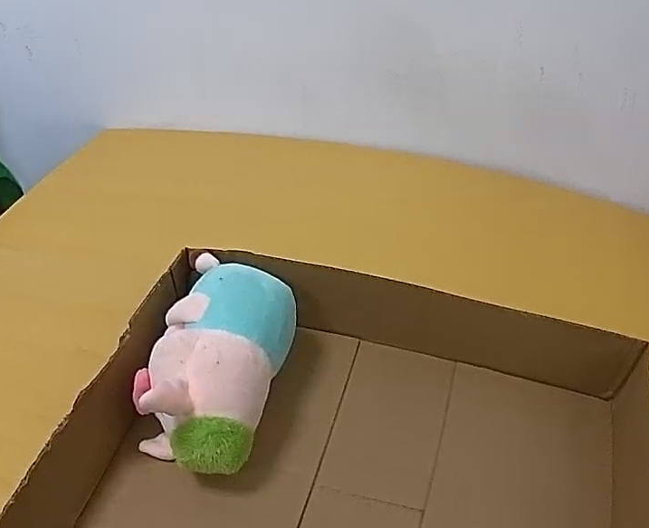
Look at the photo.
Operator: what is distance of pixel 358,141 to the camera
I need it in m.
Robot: 0.915 m
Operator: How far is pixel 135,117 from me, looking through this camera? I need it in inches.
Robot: 38.4 in
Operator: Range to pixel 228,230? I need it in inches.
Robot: 27.6 in
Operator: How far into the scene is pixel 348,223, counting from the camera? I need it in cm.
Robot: 72.0 cm
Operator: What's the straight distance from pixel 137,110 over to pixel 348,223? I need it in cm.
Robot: 50.3 cm
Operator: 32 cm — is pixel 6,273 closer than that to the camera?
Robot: no
